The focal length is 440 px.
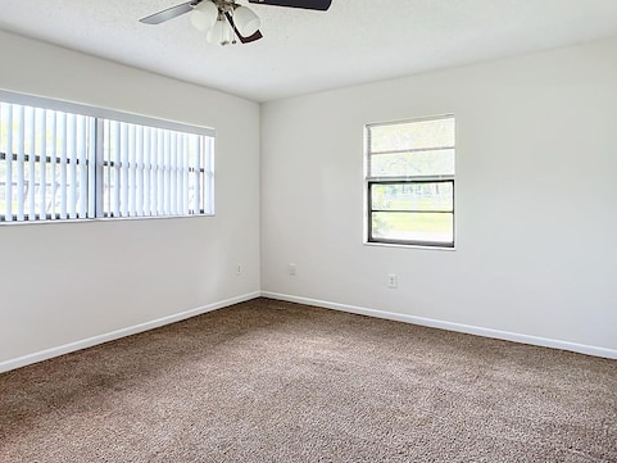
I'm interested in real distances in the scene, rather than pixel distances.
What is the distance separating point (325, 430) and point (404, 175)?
9.45ft

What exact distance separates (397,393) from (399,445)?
2.05 feet

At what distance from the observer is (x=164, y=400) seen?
8.91 ft

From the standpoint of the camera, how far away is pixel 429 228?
4534mm

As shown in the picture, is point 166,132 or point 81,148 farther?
point 166,132

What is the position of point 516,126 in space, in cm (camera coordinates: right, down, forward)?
(178, -92, 394)

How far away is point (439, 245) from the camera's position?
4454 millimetres

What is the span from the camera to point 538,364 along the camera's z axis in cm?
351

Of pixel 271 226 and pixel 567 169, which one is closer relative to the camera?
pixel 567 169

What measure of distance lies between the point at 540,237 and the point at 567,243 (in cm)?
19

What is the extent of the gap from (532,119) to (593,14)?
0.95 metres

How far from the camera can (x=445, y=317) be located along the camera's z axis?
173 inches

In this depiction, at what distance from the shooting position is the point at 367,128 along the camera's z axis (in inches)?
188

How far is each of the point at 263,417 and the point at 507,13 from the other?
298cm

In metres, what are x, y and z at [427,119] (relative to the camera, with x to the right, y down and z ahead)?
(1.17, -1.11, 4.42)

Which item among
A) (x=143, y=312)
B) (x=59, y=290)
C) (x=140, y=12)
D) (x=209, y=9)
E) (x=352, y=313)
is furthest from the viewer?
(x=352, y=313)

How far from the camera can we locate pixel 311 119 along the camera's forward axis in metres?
5.07

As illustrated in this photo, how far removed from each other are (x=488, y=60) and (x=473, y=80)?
19cm

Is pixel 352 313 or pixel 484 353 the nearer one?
pixel 484 353

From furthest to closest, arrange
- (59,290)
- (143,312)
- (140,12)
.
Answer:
1. (143,312)
2. (59,290)
3. (140,12)

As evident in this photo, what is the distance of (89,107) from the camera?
3523 mm

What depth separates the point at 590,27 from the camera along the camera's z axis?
3283mm

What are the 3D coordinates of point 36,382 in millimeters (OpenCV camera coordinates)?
(-1863, 1035, 2902)
